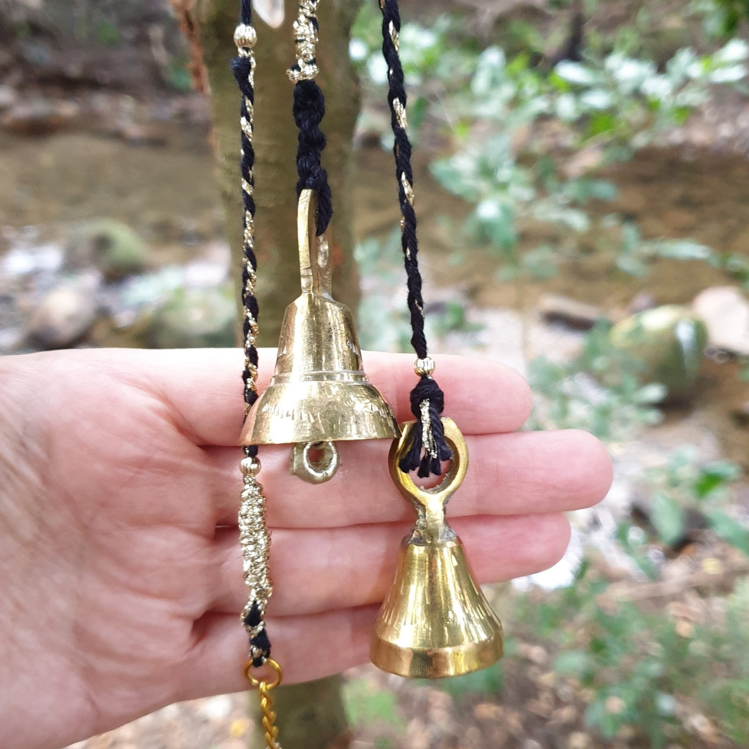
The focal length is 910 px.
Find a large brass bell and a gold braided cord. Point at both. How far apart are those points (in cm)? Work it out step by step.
Large brass bell: at (317, 372), depth ≈ 18.8 cm
Gold braided cord: at (252, 465), depth ≈ 19.7 cm
Difference in the image plane ≈ 2.5 cm
Depth difference = 19.7 − 18.8 = 0.9 cm
Distance = √(difference in the image plane² + depth difference²) = √(2.5² + 0.9²) = 2.7 cm
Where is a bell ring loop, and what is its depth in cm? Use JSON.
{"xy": [316, 466], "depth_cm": 19.8}
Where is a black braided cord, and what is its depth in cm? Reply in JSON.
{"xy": [312, 143], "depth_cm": 18.4}
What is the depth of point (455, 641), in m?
0.189
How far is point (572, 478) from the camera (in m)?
0.219
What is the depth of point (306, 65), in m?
0.180
